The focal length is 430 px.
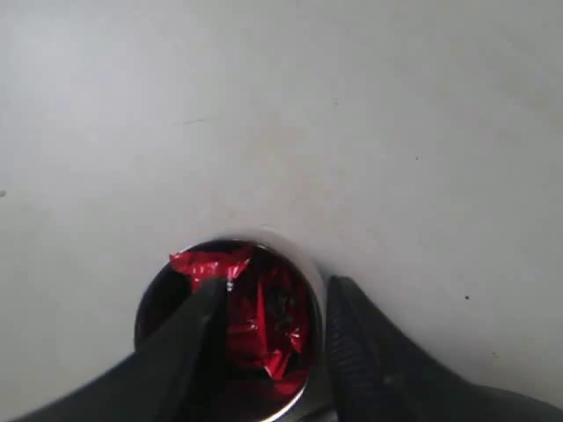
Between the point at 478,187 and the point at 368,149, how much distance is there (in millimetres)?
59

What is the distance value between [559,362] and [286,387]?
0.482 ft

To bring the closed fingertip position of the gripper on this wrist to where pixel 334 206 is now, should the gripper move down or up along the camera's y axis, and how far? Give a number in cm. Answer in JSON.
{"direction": "up", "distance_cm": 2.5}

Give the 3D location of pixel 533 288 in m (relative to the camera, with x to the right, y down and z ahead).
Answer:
(0.126, 0.048, 0.217)

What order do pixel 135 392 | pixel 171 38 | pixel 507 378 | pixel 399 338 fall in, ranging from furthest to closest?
pixel 171 38 → pixel 507 378 → pixel 399 338 → pixel 135 392

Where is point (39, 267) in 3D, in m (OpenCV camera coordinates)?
(-0.130, 0.041, 0.237)

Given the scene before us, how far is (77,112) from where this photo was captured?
0.244 m

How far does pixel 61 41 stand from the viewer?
0.249 metres

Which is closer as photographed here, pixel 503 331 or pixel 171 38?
pixel 503 331

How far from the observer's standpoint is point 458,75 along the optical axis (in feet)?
0.754

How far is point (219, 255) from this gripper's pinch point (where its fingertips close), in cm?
3.9

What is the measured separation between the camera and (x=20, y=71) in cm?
24.9

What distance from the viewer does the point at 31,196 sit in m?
0.241

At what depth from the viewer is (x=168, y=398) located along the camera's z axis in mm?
64

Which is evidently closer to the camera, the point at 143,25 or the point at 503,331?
the point at 503,331

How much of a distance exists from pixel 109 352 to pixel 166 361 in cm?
17.8

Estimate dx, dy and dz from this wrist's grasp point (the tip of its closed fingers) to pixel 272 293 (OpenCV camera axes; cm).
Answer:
(-0.2, 0.5, 4.0)

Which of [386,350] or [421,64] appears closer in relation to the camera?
[386,350]

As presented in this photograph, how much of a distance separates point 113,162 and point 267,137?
86 millimetres

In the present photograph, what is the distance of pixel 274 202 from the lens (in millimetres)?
231

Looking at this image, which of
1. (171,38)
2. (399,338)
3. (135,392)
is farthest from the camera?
(171,38)

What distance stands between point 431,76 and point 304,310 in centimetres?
14.6

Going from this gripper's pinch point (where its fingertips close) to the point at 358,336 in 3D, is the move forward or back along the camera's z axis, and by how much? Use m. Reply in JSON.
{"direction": "back", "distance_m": 0.034}

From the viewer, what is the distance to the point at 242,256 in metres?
0.154

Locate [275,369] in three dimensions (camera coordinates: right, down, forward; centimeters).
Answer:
(-0.1, 6.4, 15.7)

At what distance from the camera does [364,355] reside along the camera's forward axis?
80mm

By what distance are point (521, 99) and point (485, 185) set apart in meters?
0.049
